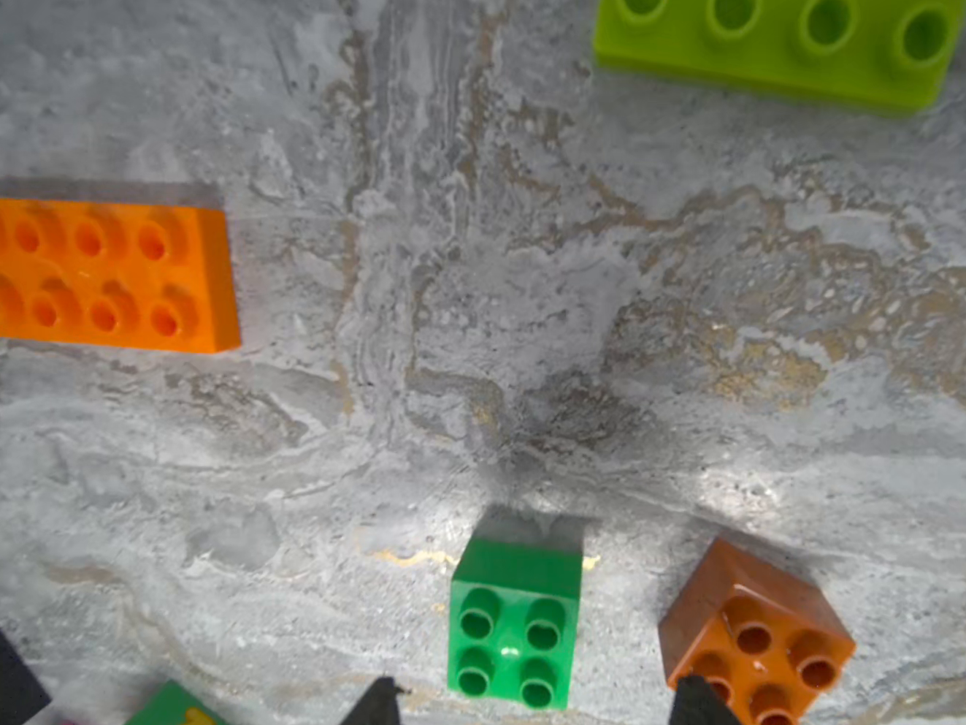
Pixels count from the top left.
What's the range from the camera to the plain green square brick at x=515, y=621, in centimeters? 12 centimeters
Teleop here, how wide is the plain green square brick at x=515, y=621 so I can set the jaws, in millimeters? 30 millimeters
